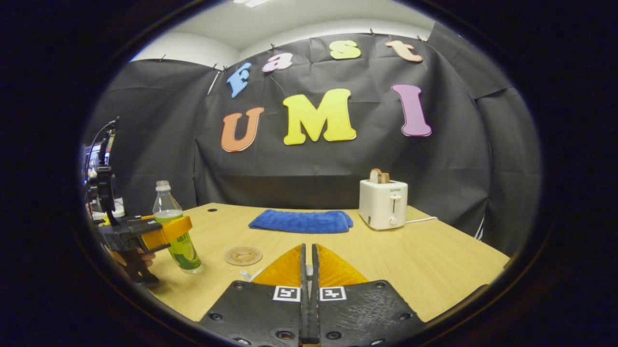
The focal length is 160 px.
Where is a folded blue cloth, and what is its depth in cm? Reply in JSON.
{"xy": [300, 221], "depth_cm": 58.0}
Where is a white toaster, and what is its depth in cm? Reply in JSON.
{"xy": [383, 205], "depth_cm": 45.7}
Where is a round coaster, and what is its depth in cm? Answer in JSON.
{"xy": [243, 255], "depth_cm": 33.9}
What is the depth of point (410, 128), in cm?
56.8
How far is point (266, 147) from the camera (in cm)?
81.8
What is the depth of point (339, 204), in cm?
77.8
